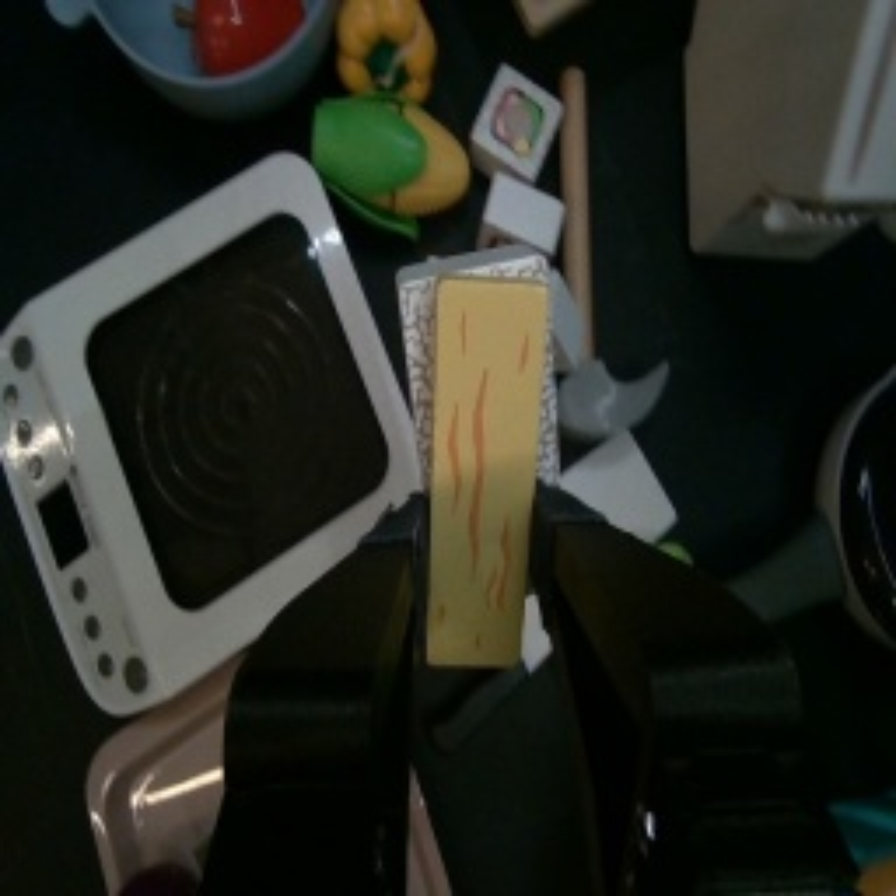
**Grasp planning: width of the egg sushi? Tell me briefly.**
Probably around 24 millimetres.

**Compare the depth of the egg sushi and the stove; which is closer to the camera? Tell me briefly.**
That would be the egg sushi.

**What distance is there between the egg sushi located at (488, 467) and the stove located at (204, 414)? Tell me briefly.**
roughly 195 millimetres

